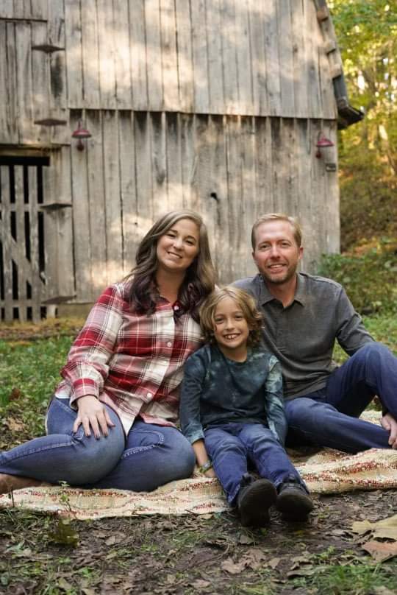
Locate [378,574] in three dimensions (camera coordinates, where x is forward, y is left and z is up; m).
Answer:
(2.40, -0.64, -0.99)

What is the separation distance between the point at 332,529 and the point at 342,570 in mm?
550

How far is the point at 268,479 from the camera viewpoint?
3094mm

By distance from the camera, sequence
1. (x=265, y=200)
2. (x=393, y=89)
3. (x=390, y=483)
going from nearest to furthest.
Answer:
1. (x=390, y=483)
2. (x=265, y=200)
3. (x=393, y=89)

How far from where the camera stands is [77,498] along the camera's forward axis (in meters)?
3.34

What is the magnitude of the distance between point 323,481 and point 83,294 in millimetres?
6750

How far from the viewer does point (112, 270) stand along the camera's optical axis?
32.0ft

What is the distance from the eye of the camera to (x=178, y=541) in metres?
2.87

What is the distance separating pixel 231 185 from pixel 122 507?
7.52m

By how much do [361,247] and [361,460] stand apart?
13.5m

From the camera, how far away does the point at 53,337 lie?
28.5 feet

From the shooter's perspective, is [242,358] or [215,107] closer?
[242,358]

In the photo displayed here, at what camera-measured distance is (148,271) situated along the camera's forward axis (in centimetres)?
379

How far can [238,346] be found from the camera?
3.74 m

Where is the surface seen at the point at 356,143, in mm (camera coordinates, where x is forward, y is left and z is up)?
(19656, -4639, 4488)

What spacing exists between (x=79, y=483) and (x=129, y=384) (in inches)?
22.8

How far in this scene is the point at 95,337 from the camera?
365 cm

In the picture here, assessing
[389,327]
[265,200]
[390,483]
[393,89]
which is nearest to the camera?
[390,483]

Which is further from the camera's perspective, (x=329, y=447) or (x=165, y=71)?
(x=165, y=71)

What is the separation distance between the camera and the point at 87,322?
145 inches

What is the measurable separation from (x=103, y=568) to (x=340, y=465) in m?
1.47

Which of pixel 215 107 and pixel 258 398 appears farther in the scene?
pixel 215 107

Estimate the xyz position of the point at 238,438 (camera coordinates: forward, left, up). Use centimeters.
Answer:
(351, -21, -74)
